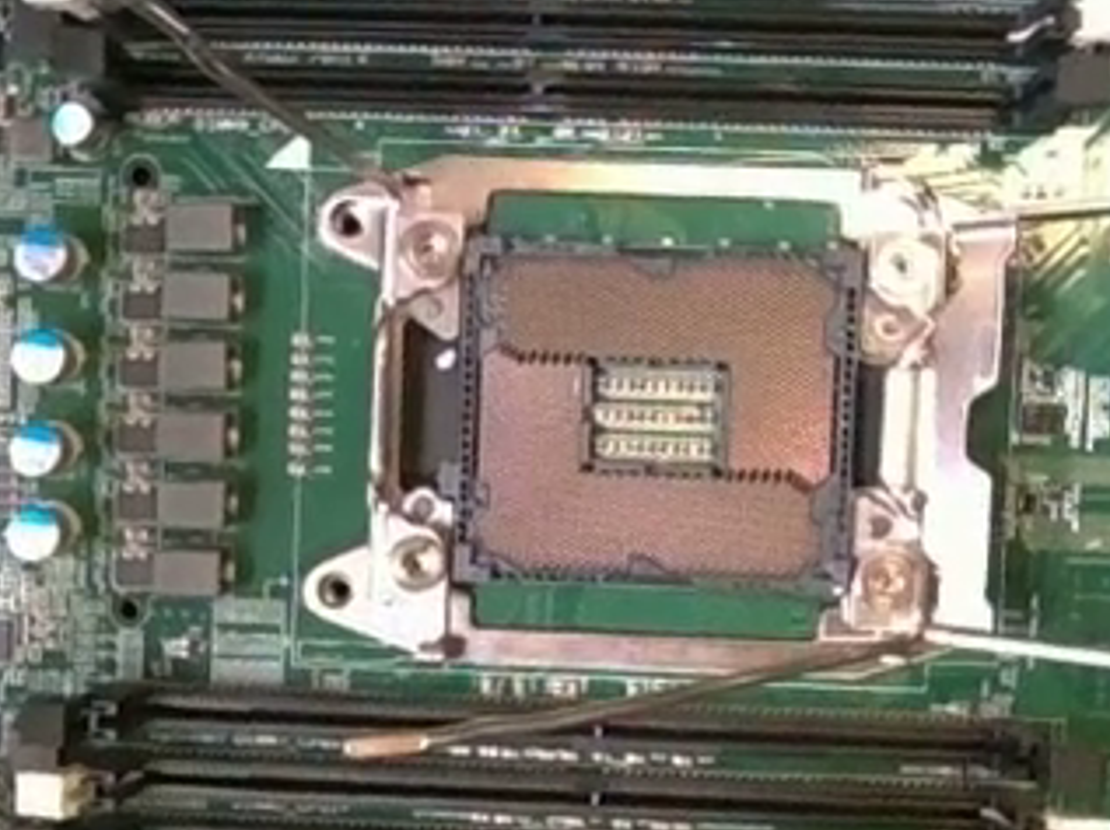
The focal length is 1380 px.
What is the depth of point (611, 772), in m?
0.21
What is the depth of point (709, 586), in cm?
20.9
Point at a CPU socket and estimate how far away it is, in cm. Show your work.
Position in the image: (730, 407)
Edge pixels: (374, 405), (965, 433)
Size in pixels = √((965 − 374)² + (433 − 405)²) = 592 px
Real size ≈ 8.6 cm
Distance = focal length × real size / size in pixels = 1380 × 8.6 / 592 = 20.0 cm
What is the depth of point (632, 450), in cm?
20.9
